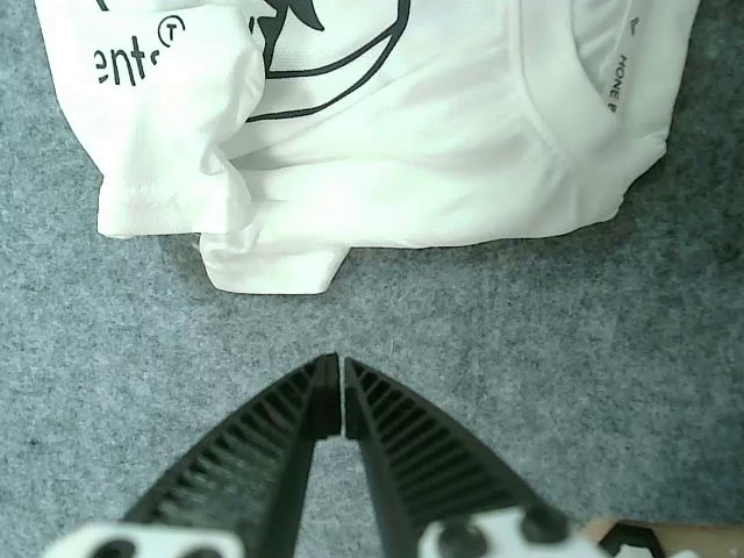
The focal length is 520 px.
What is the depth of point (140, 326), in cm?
24.7
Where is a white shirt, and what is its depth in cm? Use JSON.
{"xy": [384, 129], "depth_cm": 19.4}
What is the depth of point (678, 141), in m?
0.185
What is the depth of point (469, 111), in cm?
18.5
